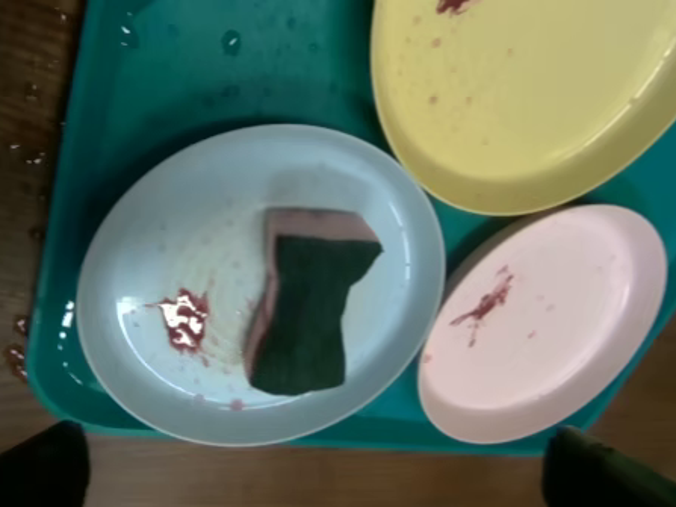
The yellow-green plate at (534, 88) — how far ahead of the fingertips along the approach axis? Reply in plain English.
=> Ignoring sideways offset, the yellow-green plate at (534, 88) is ahead of the fingertips along the tool axis by 7.6 inches.
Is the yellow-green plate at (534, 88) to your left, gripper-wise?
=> Nope.
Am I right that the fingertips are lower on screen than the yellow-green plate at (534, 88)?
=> Yep.
